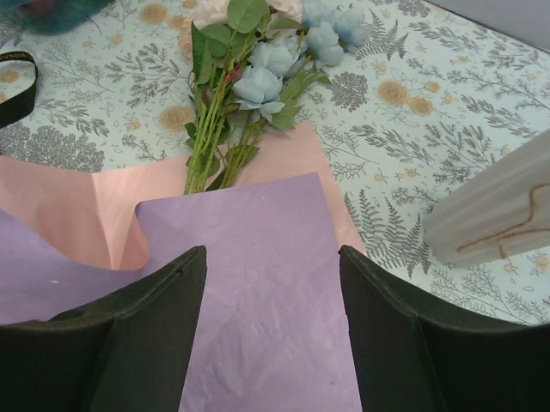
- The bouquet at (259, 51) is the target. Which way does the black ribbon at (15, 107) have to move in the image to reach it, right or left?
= right
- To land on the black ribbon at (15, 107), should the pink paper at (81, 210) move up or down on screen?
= up
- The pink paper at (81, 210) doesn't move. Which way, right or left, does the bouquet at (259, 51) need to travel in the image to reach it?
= left
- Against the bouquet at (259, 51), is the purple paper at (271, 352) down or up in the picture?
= down
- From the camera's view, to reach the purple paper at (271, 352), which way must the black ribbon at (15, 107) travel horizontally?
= right
